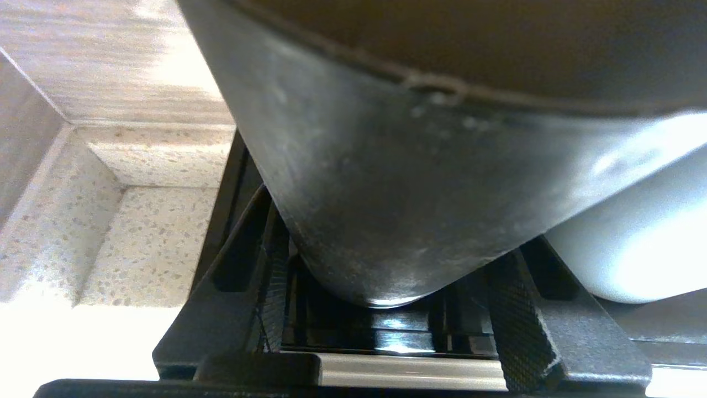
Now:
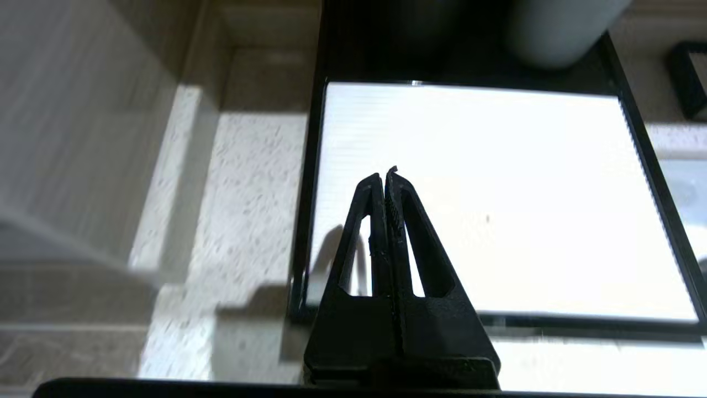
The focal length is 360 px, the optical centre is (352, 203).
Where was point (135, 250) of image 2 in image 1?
out of view
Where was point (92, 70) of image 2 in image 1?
out of view
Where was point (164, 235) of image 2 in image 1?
out of view
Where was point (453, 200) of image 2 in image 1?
out of view
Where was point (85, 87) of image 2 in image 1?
out of view
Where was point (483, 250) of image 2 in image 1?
out of view
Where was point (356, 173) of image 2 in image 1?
out of view
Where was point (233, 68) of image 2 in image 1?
[114, 226]
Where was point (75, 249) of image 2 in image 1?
out of view
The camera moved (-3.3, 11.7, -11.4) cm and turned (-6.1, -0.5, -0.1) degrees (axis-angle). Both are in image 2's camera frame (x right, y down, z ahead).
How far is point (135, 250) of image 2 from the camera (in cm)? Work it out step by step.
Same point in image 1: out of view, so can't triangulate
Estimated depth: about 20.7 cm
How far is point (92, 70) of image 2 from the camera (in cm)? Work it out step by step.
Same point in image 1: out of view, so can't triangulate
Estimated depth: about 18.1 cm
